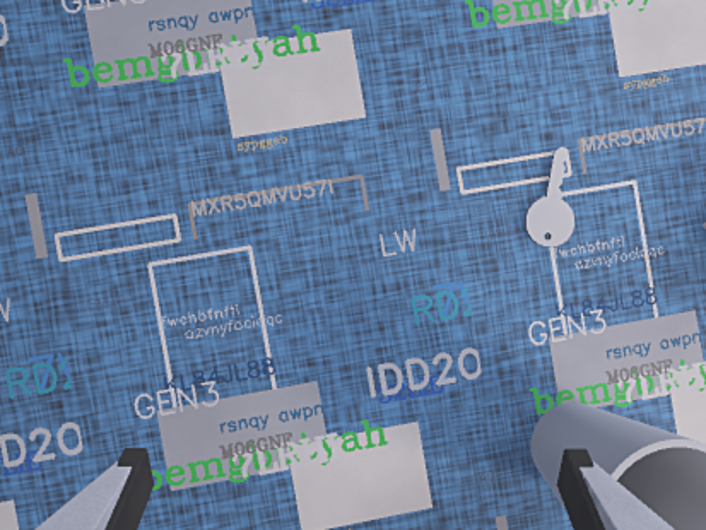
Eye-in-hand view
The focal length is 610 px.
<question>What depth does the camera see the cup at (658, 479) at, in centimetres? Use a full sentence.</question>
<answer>From the lens, the cup at (658, 479) is about 29.0cm away.</answer>
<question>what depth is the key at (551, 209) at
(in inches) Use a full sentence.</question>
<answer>The camera is separated from the key at (551, 209) by 12.8in.</answer>
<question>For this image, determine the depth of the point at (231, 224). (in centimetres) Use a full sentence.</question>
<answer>The z-distance from the camera to the point at (231, 224) is 31.9cm.</answer>
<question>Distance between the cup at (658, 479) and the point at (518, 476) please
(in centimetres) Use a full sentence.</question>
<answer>A straight line from the cup at (658, 479) to the point at (518, 476) would be 7.0cm long.</answer>
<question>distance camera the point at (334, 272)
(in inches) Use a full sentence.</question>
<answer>The point at (334, 272) lies at roughly 12.7in from the camera.</answer>
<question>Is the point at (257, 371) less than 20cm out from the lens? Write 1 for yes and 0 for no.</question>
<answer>0</answer>
